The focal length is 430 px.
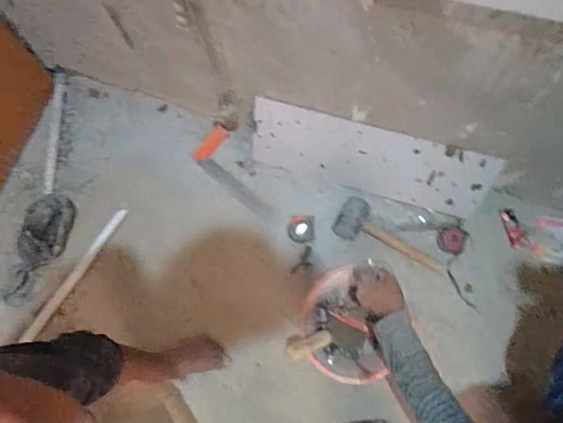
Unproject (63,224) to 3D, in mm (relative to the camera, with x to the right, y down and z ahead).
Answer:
(-591, 35, 1155)

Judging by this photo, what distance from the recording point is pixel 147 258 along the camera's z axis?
116.3 centimetres

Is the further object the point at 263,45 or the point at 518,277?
the point at 518,277

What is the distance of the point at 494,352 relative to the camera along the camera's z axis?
41.34 inches

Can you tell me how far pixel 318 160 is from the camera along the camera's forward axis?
1.134 m

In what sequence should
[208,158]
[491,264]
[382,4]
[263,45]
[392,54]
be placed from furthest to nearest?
[208,158], [491,264], [263,45], [392,54], [382,4]

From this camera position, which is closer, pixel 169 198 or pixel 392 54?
pixel 392 54

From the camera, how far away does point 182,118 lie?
49.87 inches

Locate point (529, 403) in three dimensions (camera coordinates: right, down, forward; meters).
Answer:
(0.552, 0.428, 0.952)

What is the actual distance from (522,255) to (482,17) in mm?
721

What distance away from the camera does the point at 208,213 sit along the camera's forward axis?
1.190 metres

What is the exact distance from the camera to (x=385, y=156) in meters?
1.051

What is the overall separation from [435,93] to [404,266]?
44.4cm

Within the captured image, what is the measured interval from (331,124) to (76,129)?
0.789 meters

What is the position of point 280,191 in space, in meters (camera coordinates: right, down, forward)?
(-0.004, -0.055, 1.180)

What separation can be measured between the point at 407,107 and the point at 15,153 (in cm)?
110.9

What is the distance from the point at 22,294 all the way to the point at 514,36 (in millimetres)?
1226

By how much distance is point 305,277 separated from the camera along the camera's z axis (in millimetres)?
1134

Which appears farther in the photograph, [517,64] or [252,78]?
[252,78]

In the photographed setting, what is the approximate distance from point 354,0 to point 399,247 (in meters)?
0.620

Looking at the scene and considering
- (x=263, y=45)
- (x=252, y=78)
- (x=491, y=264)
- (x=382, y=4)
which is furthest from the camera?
(x=491, y=264)

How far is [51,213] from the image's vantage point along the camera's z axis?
3.821 ft

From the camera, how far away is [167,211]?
3.903 ft
